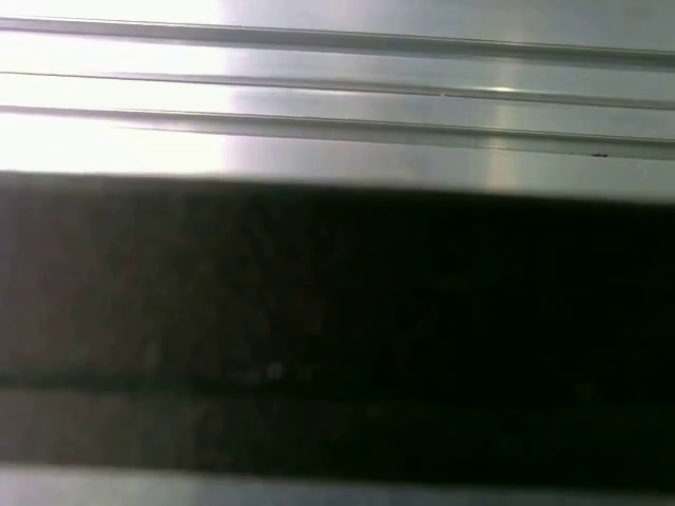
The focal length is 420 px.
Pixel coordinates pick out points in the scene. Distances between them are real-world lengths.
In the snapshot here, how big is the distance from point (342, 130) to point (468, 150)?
59mm

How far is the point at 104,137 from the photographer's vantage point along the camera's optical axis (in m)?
0.192

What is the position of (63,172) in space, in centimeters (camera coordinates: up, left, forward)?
(3.9, 12.5, 19.1)

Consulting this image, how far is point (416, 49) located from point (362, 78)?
0.090 feet

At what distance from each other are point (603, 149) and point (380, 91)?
107mm

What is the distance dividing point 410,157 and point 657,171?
11.5cm

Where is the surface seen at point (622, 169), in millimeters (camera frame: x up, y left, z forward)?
(41, -133, 192)

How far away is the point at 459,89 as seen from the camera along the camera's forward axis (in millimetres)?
190

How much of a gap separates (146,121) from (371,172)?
107 mm

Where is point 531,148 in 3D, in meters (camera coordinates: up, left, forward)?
(0.051, -0.091, 0.193)

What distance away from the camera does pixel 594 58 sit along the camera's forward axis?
0.188 meters

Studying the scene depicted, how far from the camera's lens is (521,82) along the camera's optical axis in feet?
0.621

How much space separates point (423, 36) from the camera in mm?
187

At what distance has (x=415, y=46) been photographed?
0.617 ft

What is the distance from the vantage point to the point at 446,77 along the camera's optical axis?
19.0cm

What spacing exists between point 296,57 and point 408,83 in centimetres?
5.2

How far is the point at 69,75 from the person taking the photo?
0.189 m

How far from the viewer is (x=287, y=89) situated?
191 mm
